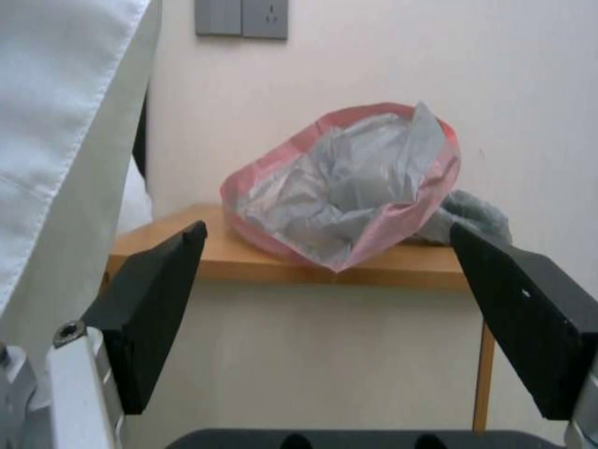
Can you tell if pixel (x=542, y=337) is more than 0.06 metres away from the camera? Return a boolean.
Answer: true
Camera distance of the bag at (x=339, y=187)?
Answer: 0.292 metres
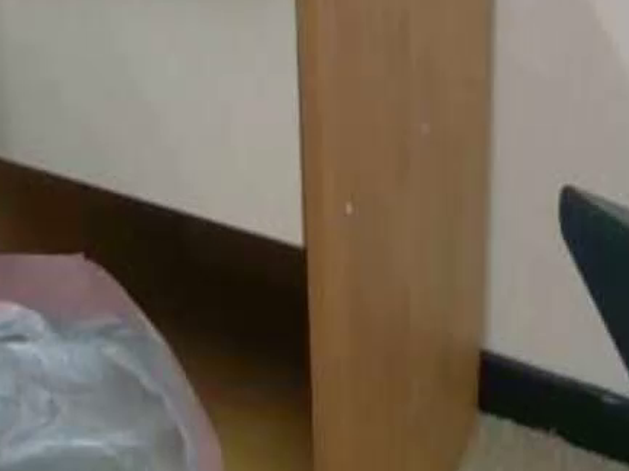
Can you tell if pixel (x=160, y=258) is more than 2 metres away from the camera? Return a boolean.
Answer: false
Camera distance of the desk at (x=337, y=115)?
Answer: 0.417 metres
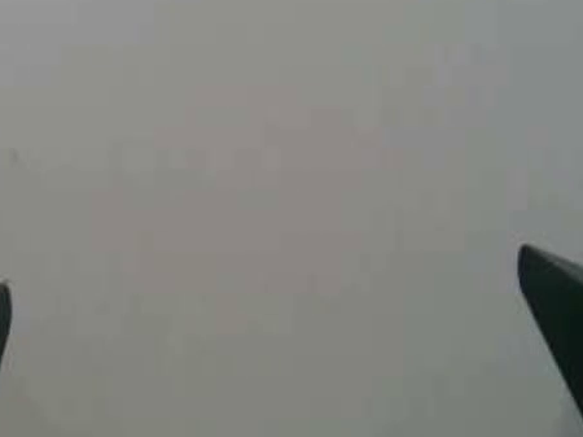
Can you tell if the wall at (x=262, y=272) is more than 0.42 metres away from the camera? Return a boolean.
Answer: true
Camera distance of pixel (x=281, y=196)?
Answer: 0.647 metres
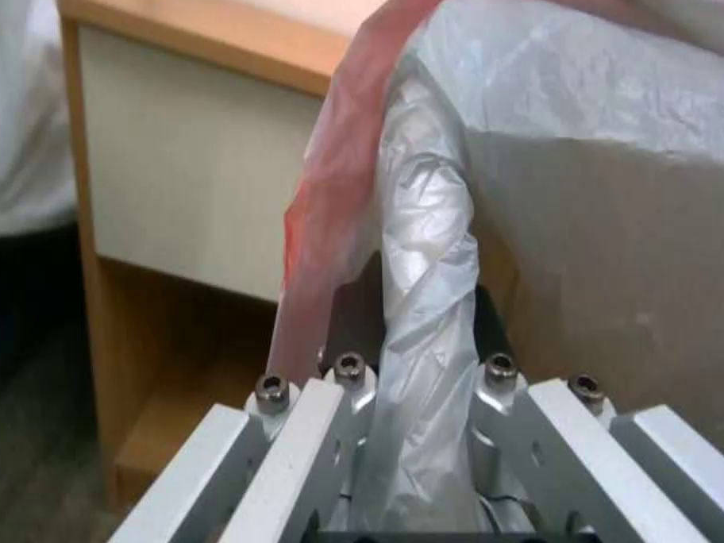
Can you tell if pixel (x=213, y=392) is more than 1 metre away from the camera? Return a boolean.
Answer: false
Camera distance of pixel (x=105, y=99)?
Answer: 0.296 metres
